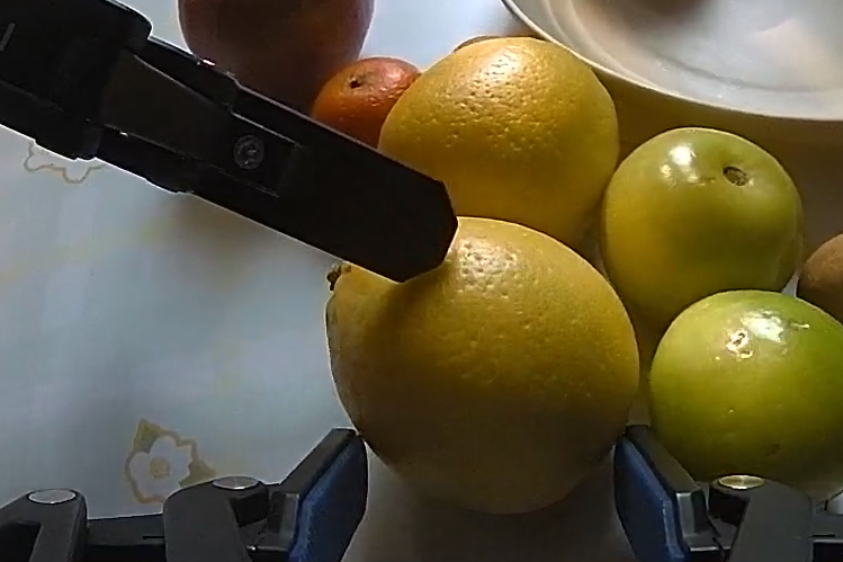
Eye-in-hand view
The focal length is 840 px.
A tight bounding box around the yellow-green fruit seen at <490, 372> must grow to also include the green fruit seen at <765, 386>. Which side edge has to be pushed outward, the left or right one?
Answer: right
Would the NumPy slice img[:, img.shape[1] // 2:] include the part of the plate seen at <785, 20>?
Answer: yes
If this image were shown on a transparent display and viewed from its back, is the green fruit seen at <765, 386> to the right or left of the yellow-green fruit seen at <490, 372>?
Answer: left
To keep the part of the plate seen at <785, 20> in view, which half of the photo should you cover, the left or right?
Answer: left
